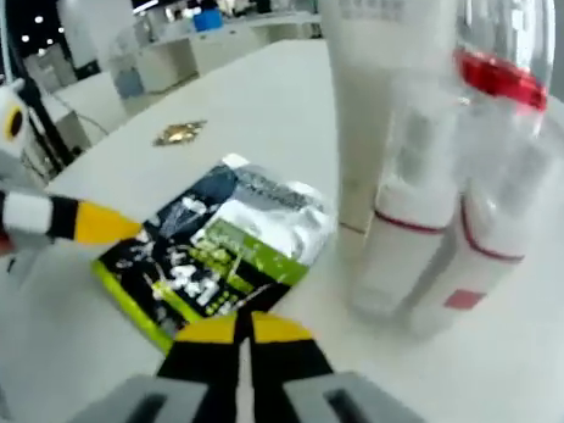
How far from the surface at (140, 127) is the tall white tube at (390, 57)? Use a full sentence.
A string stretched from the tall white tube at (390, 57) to the surface at (140, 127) would measure 416mm.
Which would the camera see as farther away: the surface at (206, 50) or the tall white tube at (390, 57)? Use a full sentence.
Comparing the surface at (206, 50) with the tall white tube at (390, 57), the object at greater depth is the surface at (206, 50).
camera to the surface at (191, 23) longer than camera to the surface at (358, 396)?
Yes
